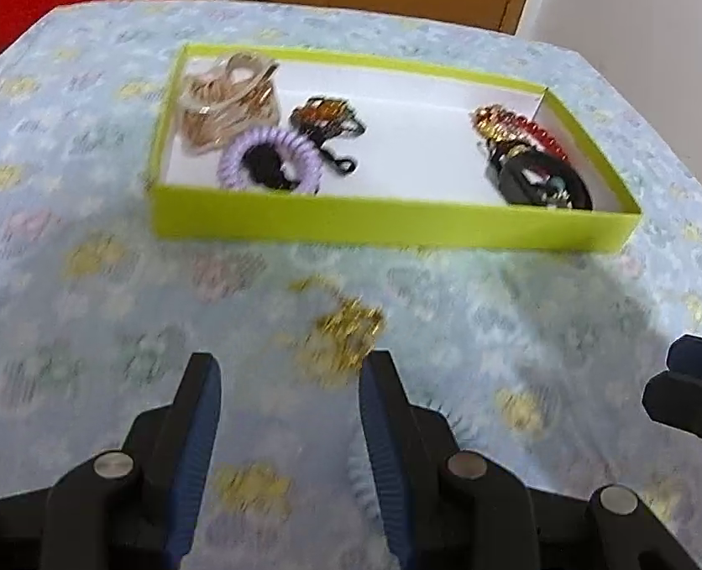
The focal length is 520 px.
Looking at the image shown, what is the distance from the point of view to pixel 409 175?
0.30 metres

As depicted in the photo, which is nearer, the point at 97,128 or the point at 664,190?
the point at 97,128

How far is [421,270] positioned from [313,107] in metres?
0.12

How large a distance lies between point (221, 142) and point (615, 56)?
55.01 inches

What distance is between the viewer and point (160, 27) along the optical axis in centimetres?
38.0

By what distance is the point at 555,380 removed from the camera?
227 mm

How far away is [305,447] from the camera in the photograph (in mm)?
184

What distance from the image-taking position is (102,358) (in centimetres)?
18.6

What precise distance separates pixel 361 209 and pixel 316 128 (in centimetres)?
8.2

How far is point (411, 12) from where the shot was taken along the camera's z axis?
1.17 m

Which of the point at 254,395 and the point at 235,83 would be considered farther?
the point at 235,83

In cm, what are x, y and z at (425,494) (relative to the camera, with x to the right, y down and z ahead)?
(1.3, 3.4, 7.8)

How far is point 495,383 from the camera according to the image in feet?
0.72

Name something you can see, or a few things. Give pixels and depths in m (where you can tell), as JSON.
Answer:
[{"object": "dark beaded bracelet", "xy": [325, 118]}, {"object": "gold hair clip", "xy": [227, 101], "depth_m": 0.254}, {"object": "red bead bracelet", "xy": [522, 131]}, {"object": "purple coil tie", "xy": [269, 164]}, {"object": "black band", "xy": [543, 181]}, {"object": "lime-green tray", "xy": [379, 229], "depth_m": 0.247}]

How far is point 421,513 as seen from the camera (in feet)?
0.25

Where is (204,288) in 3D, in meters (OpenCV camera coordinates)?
(-0.064, 0.002, 0.219)

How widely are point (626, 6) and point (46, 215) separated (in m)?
1.49

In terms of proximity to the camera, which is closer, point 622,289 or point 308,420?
point 308,420
